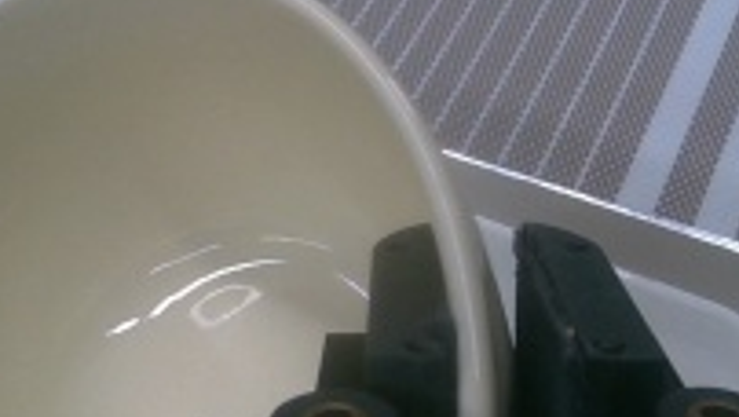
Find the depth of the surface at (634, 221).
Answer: The camera is separated from the surface at (634, 221) by 8.0 in.
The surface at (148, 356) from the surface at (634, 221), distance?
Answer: The surface at (148, 356) and the surface at (634, 221) are 4.9 in apart.
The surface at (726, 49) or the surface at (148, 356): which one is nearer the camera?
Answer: Of the surface at (726, 49) and the surface at (148, 356), the lower depth value goes to the surface at (148, 356).
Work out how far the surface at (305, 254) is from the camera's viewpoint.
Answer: Along the camera's viewing axis, the surface at (305, 254) is 5.6 in out.
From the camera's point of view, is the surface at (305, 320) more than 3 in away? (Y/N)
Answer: Y.
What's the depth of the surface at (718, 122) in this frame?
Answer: In this image, the depth of the surface at (718, 122) is roughly 9.1 in.
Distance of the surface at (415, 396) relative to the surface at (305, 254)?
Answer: A straight line from the surface at (305, 254) to the surface at (415, 396) would be 2.9 in long.
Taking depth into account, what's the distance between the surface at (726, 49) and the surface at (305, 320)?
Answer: The distance from the surface at (726, 49) to the surface at (305, 320) is 6.8 in.
